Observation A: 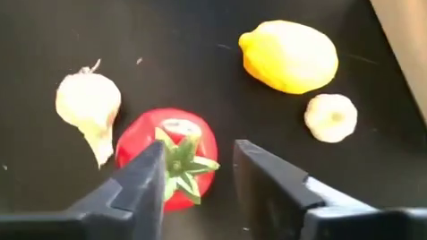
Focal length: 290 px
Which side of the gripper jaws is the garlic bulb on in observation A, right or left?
left
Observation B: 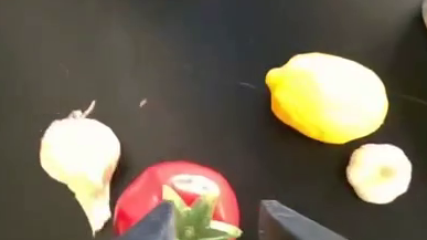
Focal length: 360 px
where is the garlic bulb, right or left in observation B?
left
